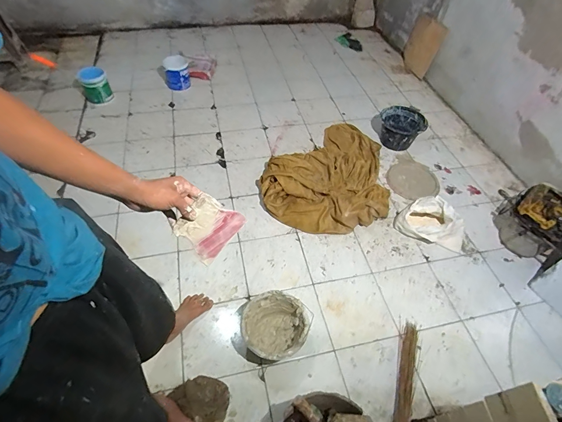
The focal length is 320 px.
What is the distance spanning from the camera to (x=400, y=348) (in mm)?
1327

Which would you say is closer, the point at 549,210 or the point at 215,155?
the point at 549,210

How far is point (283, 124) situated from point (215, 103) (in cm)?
53.2

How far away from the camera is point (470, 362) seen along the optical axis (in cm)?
131.6

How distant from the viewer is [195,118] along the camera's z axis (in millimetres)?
2231

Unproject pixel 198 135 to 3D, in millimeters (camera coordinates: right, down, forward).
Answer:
(-541, -495, 2119)

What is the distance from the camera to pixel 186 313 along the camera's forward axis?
4.458 feet

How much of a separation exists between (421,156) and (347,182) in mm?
656

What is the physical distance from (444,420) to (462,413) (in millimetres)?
114

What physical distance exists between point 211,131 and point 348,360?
1.60 meters

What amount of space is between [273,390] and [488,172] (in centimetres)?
184.8

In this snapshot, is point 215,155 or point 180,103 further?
point 180,103

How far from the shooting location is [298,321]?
1.26 m

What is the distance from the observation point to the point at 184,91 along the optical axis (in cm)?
241.9

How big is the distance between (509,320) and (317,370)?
89.9cm

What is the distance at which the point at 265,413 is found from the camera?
1.15 m

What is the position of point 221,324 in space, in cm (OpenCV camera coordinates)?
(-25.0, 47.6, 135.2)

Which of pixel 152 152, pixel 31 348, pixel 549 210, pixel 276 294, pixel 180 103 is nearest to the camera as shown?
pixel 31 348

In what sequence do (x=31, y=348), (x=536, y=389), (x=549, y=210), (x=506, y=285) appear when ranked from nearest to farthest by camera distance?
1. (x=31, y=348)
2. (x=536, y=389)
3. (x=549, y=210)
4. (x=506, y=285)

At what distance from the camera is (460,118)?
93.66 inches

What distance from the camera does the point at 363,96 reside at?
2.53 metres

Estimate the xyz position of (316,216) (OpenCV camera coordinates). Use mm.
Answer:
(188, 31, 1692)

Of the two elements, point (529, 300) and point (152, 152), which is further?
point (152, 152)
